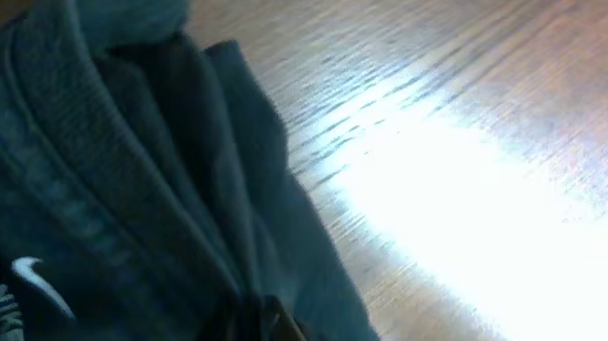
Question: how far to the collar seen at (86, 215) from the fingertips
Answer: My estimate: 5.4 cm.

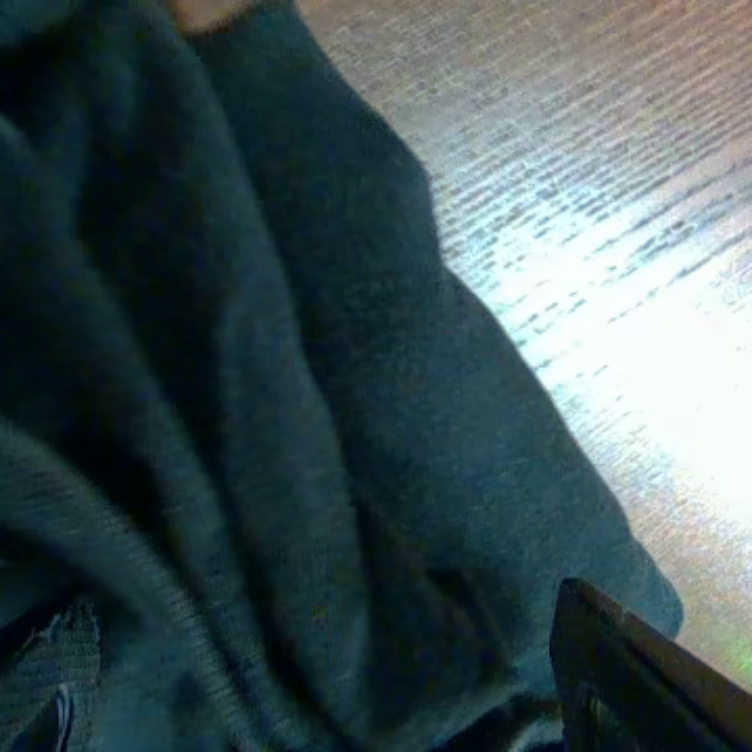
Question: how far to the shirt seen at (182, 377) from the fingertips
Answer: My estimate: 4.6 cm.

